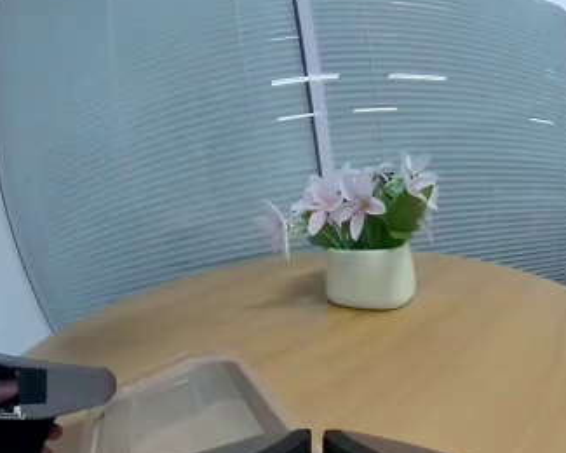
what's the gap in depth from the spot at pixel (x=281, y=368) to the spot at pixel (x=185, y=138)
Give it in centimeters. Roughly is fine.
50 centimetres.

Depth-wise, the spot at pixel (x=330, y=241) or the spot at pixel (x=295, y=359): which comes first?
The spot at pixel (x=295, y=359).

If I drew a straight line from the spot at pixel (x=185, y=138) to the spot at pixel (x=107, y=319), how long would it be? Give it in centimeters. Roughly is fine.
49 centimetres.

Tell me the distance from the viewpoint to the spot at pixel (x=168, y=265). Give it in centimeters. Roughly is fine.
78 centimetres.

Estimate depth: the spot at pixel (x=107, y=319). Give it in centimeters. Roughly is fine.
48 centimetres.

